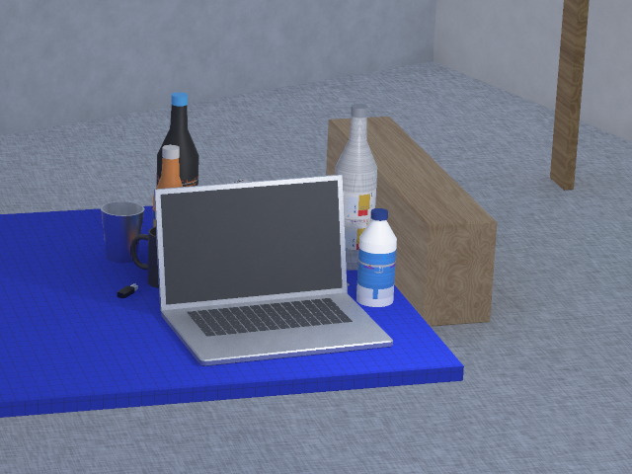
the bottle at (356, 184) camera depth: 15.1 ft
camera-to-laptop at (259, 271) distance: 14.7 ft
dist the bottle at (356, 184) to the spot at (251, 332): 1.4 ft
measured distance the laptop at (259, 271) to the cup at (120, 228): 1.0 ft
nearer of the spot at (24, 176) and the cup at (120, 228): the cup at (120, 228)
closer to viewer the spot at (399, 266) vs the spot at (251, 332): the spot at (251, 332)
